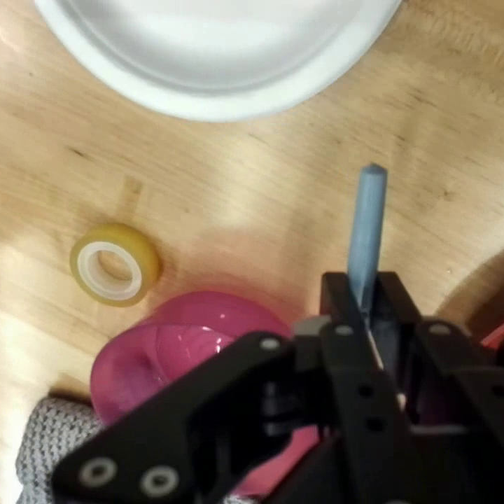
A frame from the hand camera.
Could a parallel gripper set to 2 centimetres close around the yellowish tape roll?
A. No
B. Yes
A
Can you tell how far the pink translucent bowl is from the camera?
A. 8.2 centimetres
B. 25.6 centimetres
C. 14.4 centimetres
B
